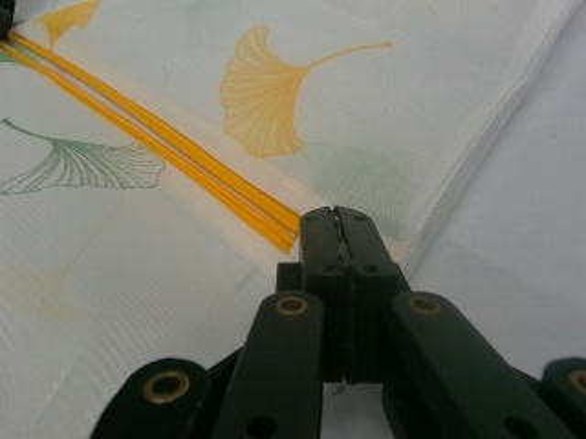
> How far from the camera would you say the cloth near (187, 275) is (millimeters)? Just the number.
110
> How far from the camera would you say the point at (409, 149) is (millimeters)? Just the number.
130
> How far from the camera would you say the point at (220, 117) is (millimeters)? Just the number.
142
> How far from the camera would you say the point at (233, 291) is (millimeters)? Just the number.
103
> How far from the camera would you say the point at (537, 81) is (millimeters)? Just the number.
122
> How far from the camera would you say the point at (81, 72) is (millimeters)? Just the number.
184
